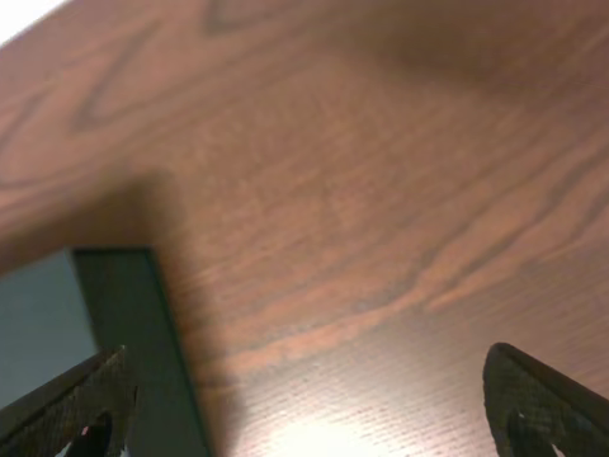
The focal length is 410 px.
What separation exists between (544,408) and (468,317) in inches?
8.10

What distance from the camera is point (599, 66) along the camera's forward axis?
25.5 cm

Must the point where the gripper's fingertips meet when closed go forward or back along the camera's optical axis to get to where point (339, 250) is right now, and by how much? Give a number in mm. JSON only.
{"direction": "forward", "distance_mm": 192}

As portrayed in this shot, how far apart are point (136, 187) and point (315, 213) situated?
0.481 feet

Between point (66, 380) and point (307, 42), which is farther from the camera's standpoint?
point (307, 42)

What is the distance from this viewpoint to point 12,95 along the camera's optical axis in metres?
0.358

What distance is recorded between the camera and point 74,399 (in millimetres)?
72

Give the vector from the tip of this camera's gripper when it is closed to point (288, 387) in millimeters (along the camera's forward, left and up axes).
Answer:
(196, 11, -78)

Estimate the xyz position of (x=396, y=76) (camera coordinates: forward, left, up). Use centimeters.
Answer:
(28.3, -6.4, 10.5)

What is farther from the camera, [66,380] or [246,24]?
[246,24]

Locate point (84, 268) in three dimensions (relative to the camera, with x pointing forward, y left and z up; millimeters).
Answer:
(252, 135, -25)

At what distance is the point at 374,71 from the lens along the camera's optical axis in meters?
0.287

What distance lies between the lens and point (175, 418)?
0.924ft

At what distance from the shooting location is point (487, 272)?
10.42 inches

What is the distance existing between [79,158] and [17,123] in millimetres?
74

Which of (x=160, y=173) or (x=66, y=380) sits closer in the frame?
(x=66, y=380)

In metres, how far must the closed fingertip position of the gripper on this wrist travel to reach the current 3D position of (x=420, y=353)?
0.199

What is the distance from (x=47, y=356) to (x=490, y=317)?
0.274 metres

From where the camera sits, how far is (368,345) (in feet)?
0.918

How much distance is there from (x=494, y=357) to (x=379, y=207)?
195 mm

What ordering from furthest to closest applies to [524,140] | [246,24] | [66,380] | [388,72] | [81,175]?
[81,175], [246,24], [388,72], [524,140], [66,380]

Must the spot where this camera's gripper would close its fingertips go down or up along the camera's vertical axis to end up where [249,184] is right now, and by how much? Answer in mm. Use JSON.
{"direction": "up", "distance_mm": 67}

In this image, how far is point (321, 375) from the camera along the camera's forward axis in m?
0.286

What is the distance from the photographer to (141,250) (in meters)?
0.314

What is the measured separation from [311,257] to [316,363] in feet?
0.244

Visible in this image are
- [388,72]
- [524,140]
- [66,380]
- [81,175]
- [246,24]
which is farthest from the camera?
[81,175]

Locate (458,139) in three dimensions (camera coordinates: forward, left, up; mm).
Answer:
(272, -102, 59)
